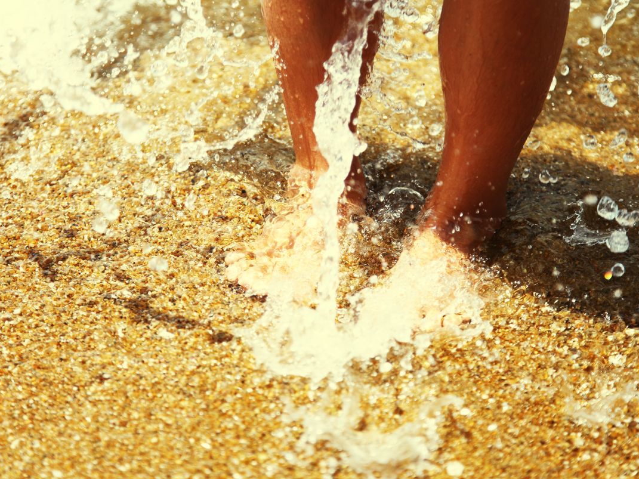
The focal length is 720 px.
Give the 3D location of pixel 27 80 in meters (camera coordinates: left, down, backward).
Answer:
(1.01, -0.55, -2.46)

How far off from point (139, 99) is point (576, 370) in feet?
5.39

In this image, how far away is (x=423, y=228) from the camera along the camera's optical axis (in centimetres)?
174

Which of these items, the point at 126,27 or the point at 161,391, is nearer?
the point at 161,391

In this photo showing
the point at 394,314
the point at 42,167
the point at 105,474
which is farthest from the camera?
the point at 42,167

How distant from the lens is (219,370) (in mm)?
1544

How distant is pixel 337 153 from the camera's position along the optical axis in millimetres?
1772

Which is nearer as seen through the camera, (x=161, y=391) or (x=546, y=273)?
(x=161, y=391)

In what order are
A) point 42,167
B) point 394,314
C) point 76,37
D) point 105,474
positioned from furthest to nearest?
point 76,37, point 42,167, point 394,314, point 105,474

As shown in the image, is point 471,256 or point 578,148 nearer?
point 471,256

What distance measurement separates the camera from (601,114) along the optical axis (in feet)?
8.06

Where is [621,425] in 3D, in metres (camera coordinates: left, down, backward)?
(-0.59, 0.36, -1.42)

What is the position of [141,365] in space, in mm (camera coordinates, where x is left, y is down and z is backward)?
(381, 271, -1540)

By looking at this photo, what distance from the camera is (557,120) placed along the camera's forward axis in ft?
7.95

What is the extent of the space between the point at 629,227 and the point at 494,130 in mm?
599

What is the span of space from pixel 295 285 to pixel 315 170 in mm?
301

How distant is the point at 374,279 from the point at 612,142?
105 cm

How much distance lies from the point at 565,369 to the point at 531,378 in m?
0.08

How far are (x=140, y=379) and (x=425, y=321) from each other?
0.64 metres

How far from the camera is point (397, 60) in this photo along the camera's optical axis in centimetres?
262

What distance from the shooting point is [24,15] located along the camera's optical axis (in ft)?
8.61

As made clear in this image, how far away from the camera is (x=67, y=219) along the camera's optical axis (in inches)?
77.6

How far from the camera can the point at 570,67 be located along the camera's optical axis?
8.50 feet
